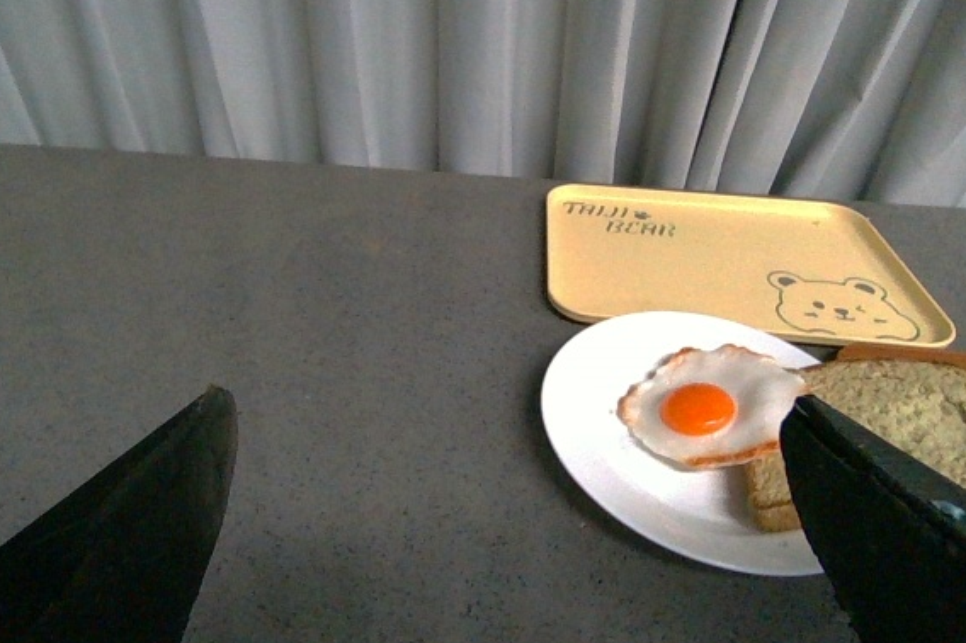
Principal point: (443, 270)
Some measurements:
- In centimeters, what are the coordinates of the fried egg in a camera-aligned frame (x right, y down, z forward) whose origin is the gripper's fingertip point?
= (14.9, 6.0, 30.9)
